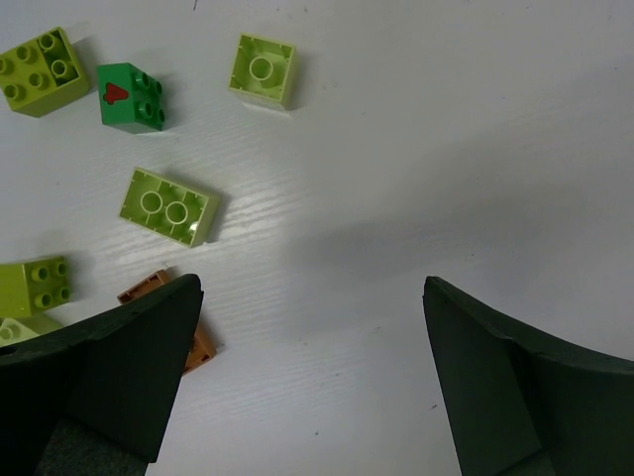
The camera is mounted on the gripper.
(1) If a scanner moves across this frame right to left, which of the light green brick at (174, 210) or the yellow-green brick at (43, 76) gets scanned earlier?
Solution: The light green brick.
(2) To move the light green brick at (174, 210) away from the middle of the image, do I slide it right or left?
Solution: Left.
